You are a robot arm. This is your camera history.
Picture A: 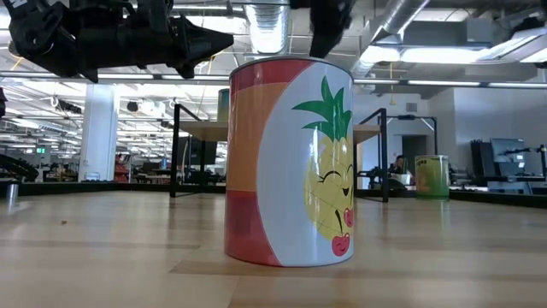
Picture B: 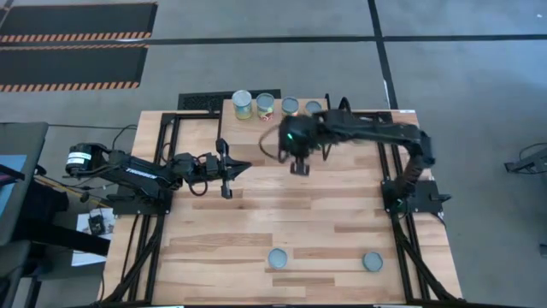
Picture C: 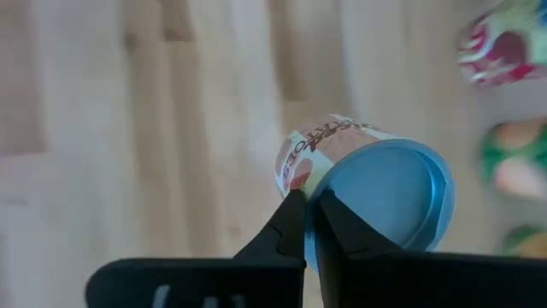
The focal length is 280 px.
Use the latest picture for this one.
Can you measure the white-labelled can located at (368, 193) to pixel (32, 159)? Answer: 13.5 inches.
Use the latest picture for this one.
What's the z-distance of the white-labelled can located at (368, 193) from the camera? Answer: 4.7 inches.
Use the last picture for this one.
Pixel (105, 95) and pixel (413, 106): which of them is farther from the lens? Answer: Pixel (413, 106).
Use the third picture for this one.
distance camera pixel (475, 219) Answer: 15.2 inches.
